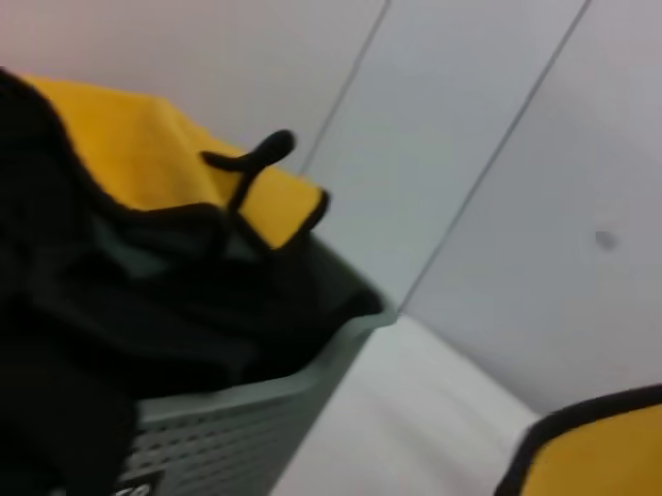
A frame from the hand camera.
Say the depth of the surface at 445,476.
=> approx. 59.3 centimeters
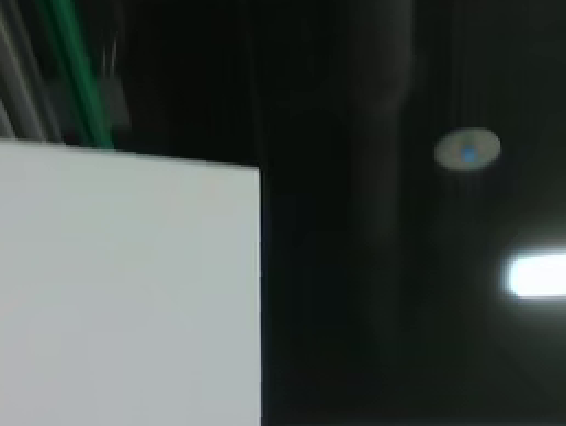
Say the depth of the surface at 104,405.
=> approx. 98.3 centimeters
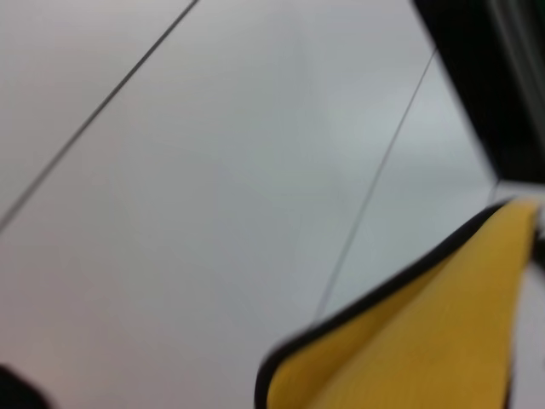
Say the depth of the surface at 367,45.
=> approx. 81.3 centimeters
